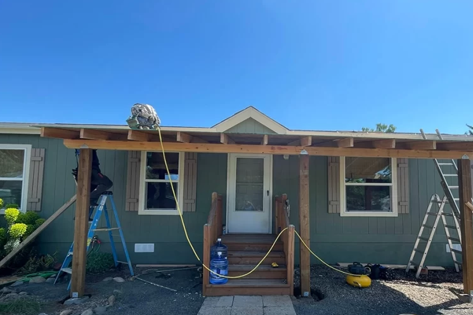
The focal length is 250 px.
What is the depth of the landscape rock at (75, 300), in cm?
354.9
